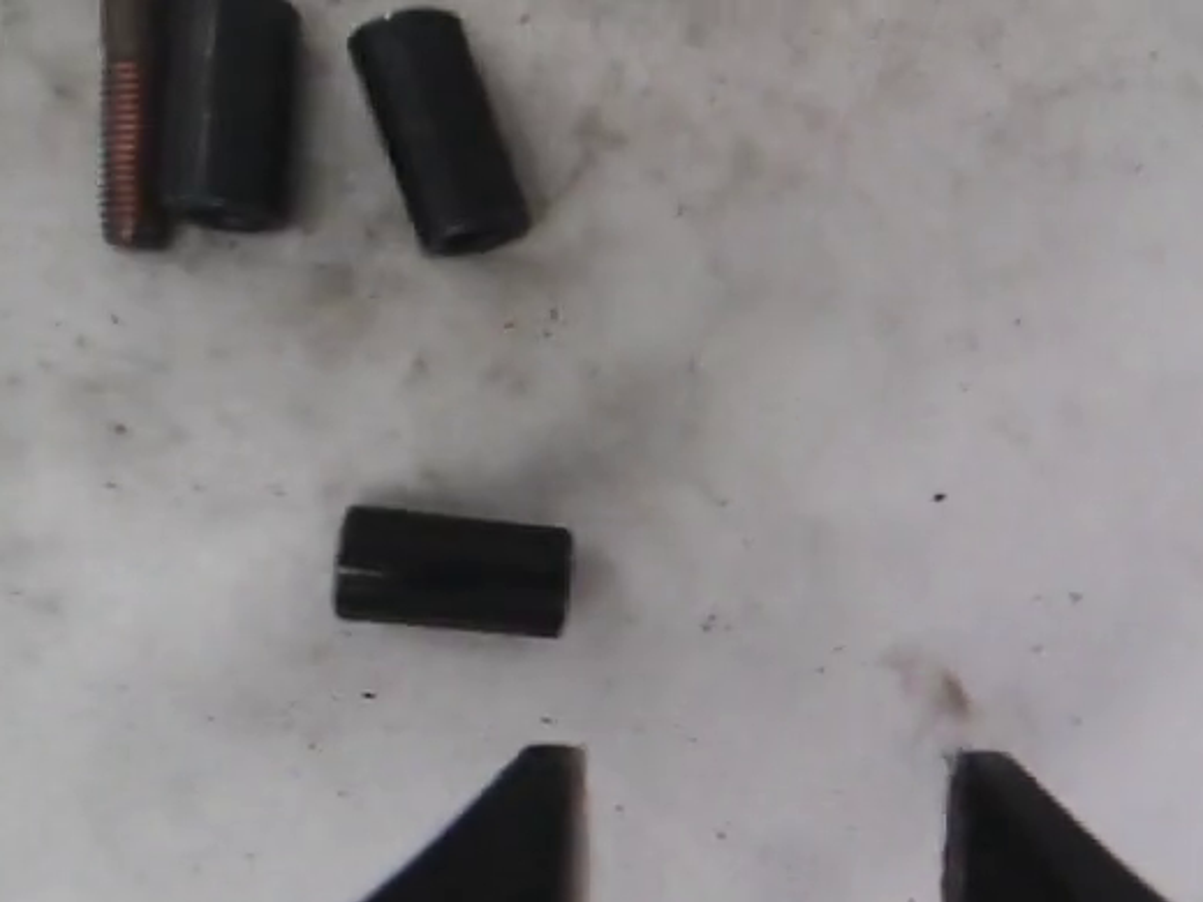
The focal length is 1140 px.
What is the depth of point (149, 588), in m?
0.172
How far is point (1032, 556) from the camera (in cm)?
21.7
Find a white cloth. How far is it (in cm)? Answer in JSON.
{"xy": [1111, 348], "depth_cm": 22.4}
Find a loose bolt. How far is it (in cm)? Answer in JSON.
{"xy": [128, 139], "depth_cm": 16.4}
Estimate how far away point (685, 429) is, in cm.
19.8
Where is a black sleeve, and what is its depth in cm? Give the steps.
Pixel: (452, 572)
Edge pixels: (336, 560), (571, 583)
Size in the image = √((571 − 336)² + (583 − 560)²) = 236 px
Real size ≈ 3.4 cm
Distance from the camera = focal length × real size ÷ size in the image = 1140 × 3.4 ÷ 236 = 16.4 cm
